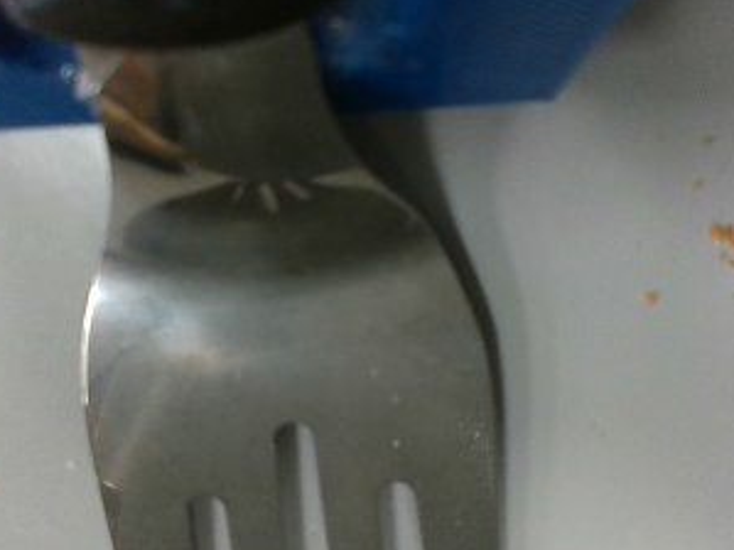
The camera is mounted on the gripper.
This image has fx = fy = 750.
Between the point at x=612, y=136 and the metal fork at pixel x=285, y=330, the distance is 3.8 centimeters.
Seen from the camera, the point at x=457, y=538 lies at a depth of 8.3 centimeters.
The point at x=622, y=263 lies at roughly 7.7 centimeters from the camera.
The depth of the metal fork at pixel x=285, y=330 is 7.6 centimeters.
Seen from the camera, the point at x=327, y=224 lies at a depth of 7.2 centimeters.
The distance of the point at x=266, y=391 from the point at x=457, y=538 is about 2.7 centimeters.
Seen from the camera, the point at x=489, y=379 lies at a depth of 7.7 centimeters.
